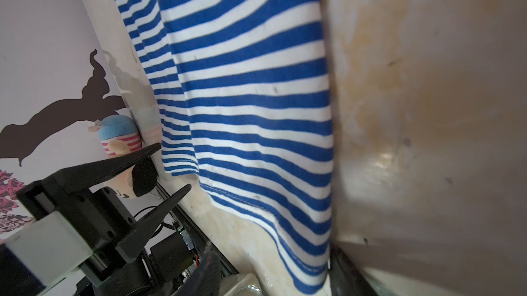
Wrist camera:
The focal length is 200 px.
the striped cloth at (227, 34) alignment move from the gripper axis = left 2cm, up 9cm
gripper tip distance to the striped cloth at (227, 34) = 10cm
